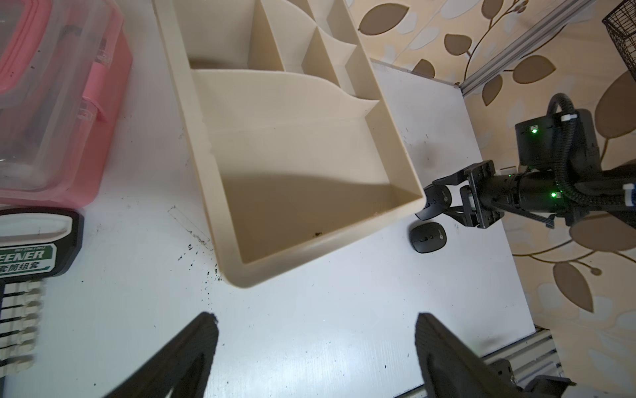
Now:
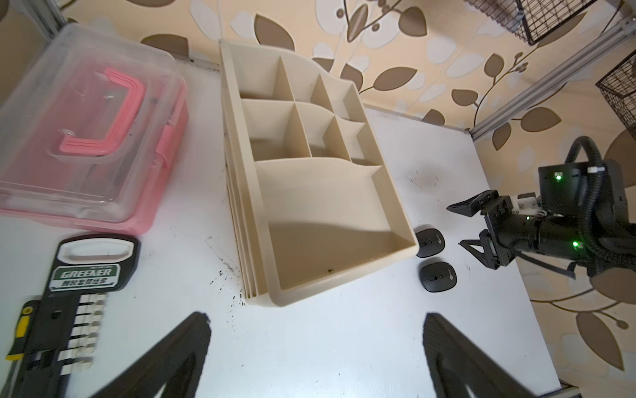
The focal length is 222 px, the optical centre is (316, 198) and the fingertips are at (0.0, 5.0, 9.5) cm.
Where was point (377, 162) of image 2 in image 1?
[374, 97]
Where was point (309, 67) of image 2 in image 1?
out of view
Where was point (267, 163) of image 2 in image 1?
[214, 74]
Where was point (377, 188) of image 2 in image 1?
[373, 132]
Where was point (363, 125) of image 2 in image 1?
[354, 49]
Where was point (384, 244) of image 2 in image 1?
[383, 198]
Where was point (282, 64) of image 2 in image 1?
out of view
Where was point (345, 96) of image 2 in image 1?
[330, 11]
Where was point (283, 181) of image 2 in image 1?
[247, 116]
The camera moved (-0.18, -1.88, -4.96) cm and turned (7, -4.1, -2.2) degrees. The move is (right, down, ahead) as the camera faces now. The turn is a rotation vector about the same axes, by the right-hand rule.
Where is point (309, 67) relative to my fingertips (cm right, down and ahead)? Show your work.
Same point in image 1: out of view, so can't triangulate
Depth by eye ~ 23.3 cm
Right of the camera ~ -0.7 cm
Down from the camera ~ -12.9 cm
From the fingertips = (right, down, depth) - fingertips = (-0.7, -12.9, 23.3) - (0.0, 5.0, 9.5) = (-0.7, -17.9, 13.8) cm
Between the fingers? no
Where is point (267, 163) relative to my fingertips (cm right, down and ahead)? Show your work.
Same point in image 1: (214, 74)
Lens distortion: small
Without the rotation = (214, 74) rotated by (-7, 4.1, 2.2) degrees = (242, 107)
Disparity in y = 107 - 163 = -56 px
Pixels from centre = 107 - 198 = -91 px
Depth = (focal length * move down - pixels from centre * move ahead) / disparity = (222 * (-1.88) - (-91) * (-4.96)) / (-56) = (-417.36 - 451.36) / (-56) = -868.72 / (-56) = 15.5 cm
Right of the camera = (x - centre x) * depth / focal length = (267 - 316) * 15.5 / 222 = -3.4 cm
Down from the camera = (y - centre y) * depth / focal length = (163 - 198) * 15.5 / 222 = -2.4 cm
From the fingertips = (right, down, depth) - fingertips = (-3.4, -2.4, 15.5) - (0.0, 5.0, 9.5) = (-3.4, -7.4, 6.0) cm
Between the fingers? no
